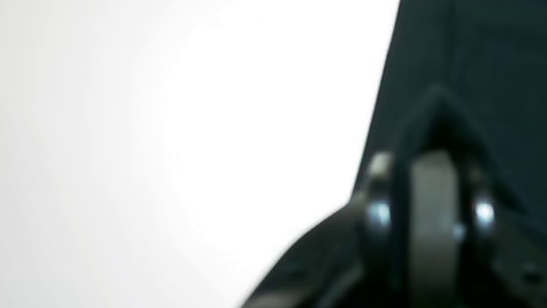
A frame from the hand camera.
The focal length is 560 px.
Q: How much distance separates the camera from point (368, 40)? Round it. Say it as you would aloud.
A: twenty-six centimetres
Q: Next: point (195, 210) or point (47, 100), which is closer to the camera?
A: point (195, 210)
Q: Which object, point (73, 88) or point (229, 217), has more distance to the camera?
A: point (73, 88)
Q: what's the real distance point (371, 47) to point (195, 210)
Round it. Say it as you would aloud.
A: eleven centimetres
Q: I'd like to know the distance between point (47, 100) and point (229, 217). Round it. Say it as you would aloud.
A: ten centimetres
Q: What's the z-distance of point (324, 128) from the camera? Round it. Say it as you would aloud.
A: twenty-four centimetres
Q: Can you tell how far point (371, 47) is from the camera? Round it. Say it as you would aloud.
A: twenty-six centimetres
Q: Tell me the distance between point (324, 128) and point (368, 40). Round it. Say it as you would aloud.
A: five centimetres
